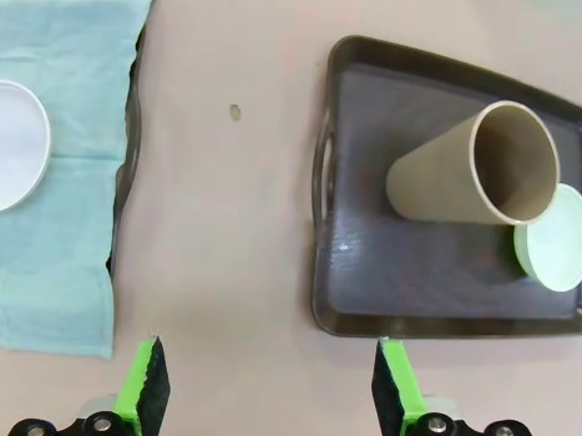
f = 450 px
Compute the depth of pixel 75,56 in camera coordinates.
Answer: 37.2 cm
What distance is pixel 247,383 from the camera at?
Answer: 40.6 cm
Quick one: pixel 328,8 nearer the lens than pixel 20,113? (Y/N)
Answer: N
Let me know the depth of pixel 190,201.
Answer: 40.3 cm
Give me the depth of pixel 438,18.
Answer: 47.5 cm
